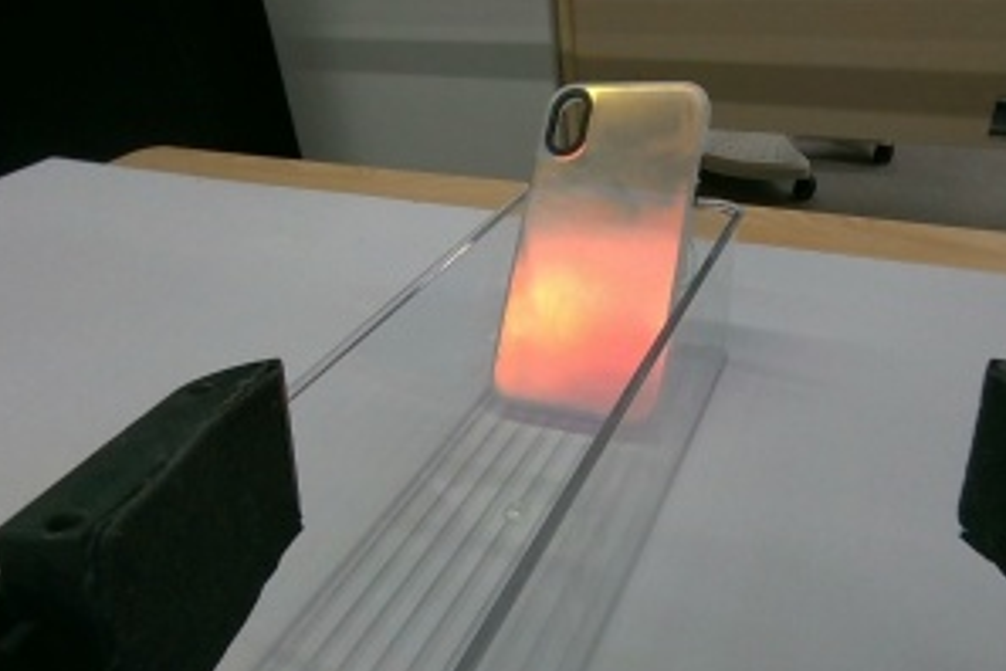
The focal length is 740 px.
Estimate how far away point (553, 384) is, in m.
0.31
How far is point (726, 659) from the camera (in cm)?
21.1
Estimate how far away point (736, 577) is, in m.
0.23
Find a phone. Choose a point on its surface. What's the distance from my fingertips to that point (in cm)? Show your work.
Where the fingertips would meet: pixel (618, 383), depth ≈ 11.2 cm
Phone: pixel (601, 262), depth ≈ 30.6 cm
Ahead = object depth - fingertip depth = 30.6 - 11.2 = 19.4 cm
Right of the fingertips ≈ 0.8 cm
Down from the fingertips ≈ -3.9 cm
Total distance = √(ahead² + right² + down²) = √(19.4² + 0.8² + (-3.9)²) = 19.8 cm
